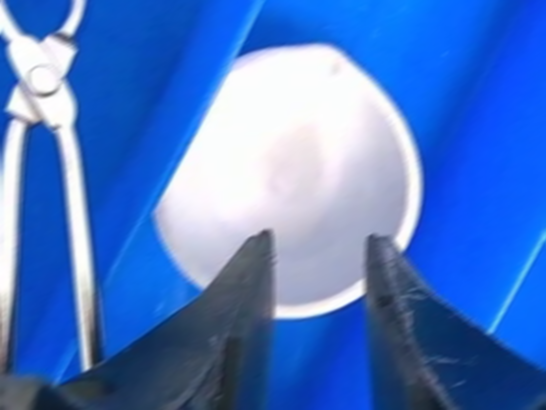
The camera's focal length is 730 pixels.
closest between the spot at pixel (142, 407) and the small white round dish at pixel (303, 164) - the spot at pixel (142, 407)
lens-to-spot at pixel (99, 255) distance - 16 centimetres
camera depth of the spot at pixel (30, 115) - 14 centimetres
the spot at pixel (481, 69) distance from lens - 21 centimetres
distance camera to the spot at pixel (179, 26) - 18 centimetres
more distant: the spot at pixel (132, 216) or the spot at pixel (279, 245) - the spot at pixel (279, 245)
